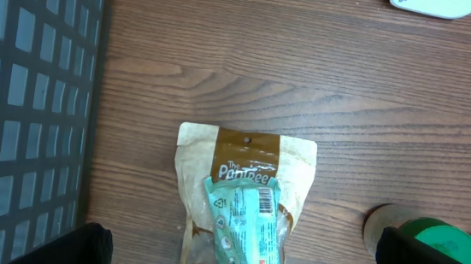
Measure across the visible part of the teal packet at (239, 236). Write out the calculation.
True size ~ 6.1 cm
Opposite edges: (213, 237), (276, 235)
Size in the image = sqrt((276 - 213)**2 + (237 - 235)**2) = 63 px
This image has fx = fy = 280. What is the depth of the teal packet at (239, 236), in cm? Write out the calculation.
Distance from the camera = focal length * true size / size in the image = 280 * 6.1 / 63 = 27.1 cm
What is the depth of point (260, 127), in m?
0.315
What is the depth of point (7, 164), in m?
0.175
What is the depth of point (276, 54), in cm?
31.6
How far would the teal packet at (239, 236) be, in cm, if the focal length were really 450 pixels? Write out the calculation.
Distance from the camera = focal length * true size / size in the image = 450 * 6.1 / 63 = 43.6 cm
